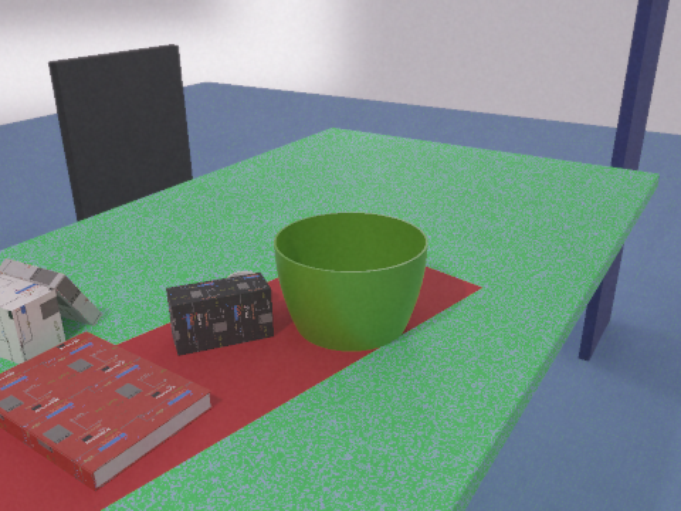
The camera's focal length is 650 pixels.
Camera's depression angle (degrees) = 24 deg
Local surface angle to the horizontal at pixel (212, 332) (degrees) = 90 deg
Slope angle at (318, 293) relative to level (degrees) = 84 deg
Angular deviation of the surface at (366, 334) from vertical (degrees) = 17 deg
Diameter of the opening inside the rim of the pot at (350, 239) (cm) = 16.9 centimeters
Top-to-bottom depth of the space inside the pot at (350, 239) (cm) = 10.3 centimeters
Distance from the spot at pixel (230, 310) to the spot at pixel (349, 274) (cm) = 14.8 centimeters
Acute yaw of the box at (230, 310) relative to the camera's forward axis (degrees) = 69 deg
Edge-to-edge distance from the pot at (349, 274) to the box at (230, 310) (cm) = 1.2 centimeters
